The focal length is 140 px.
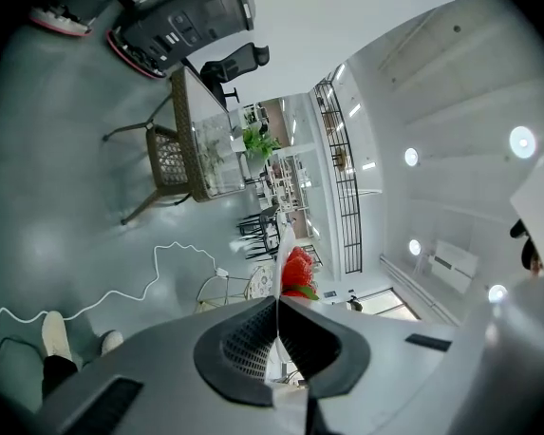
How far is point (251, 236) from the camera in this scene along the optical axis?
286.6cm

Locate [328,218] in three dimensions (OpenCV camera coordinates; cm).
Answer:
(201.5, 3.6, 487.7)

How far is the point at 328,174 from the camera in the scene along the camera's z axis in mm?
4672

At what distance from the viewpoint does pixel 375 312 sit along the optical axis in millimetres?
3741

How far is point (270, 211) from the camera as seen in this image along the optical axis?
8.853 feet

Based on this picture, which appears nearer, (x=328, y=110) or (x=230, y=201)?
(x=230, y=201)

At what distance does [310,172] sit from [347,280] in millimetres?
4497

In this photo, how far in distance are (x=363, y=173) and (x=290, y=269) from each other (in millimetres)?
6222

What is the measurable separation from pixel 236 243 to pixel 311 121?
4769mm

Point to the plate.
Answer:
[278,280]

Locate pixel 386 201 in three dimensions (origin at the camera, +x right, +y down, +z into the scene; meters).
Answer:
(4.394, -0.663, 4.641)

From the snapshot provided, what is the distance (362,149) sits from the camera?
187.10 inches

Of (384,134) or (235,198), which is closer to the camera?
(235,198)

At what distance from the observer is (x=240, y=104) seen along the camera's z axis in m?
2.950

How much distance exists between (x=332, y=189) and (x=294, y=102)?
3.818m

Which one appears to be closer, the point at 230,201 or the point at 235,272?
the point at 235,272

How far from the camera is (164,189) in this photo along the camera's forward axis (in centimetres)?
62.4

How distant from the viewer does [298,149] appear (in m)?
4.640
